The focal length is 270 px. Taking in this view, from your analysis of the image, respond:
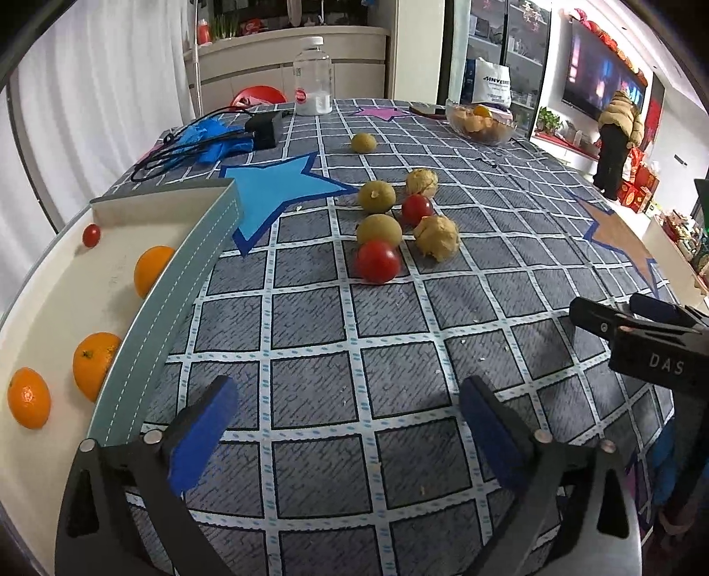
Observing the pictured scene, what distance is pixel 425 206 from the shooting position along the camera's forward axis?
0.582 ft

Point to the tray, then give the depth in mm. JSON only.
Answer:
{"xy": [177, 310], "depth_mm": 126}

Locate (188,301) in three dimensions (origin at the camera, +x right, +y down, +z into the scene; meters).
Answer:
(-0.091, 0.000, 0.138)

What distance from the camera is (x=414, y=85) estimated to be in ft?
3.613

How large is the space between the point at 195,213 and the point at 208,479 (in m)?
0.188

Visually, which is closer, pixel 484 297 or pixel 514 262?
pixel 484 297

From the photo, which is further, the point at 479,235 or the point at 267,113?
the point at 267,113

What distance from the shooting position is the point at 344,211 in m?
0.196

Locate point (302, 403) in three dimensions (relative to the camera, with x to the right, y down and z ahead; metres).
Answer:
(-0.019, 0.043, 0.110)

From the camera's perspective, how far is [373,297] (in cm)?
14.6

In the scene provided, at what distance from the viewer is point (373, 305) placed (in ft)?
0.468

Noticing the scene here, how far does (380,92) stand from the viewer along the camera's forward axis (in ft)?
4.010

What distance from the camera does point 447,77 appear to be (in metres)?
1.062

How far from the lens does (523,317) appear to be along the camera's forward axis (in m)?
0.137

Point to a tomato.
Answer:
[91,234]

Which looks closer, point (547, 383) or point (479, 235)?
point (547, 383)

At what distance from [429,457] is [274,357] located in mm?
82

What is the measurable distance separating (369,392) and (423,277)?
0.077 m

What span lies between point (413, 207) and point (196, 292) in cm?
15.2
